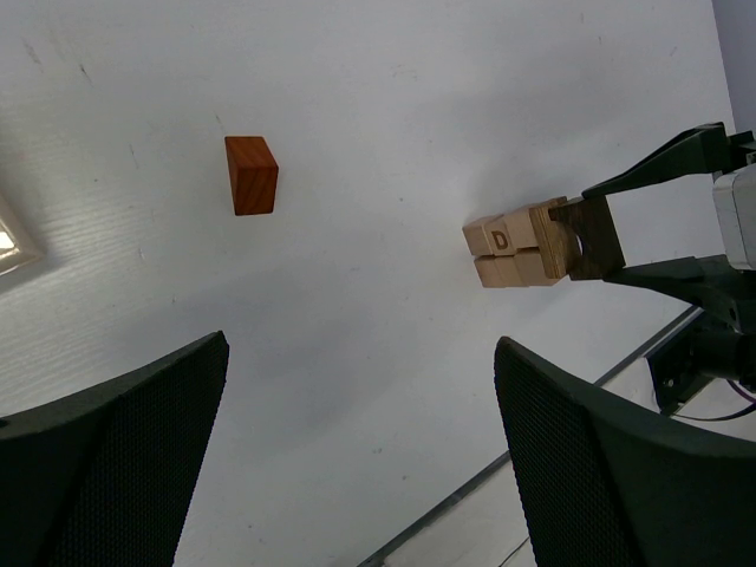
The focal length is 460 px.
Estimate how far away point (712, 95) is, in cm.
65.6
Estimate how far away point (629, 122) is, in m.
0.57
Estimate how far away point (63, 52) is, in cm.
29.3
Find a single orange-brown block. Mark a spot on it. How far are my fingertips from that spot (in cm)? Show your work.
Where the fingertips would meet: pixel (357, 341), depth ≈ 14.9 cm
Single orange-brown block: pixel (251, 175), depth ≈ 32.6 cm
Ahead = object depth - fingertip depth = 32.6 - 14.9 = 17.7 cm
Right of the fingertips ≈ -8.3 cm
Down from the fingertips ≈ -9.6 cm
Distance = √(ahead² + right² + down²) = √(17.7² + (-8.3)² + (-9.6)²) = 21.8 cm
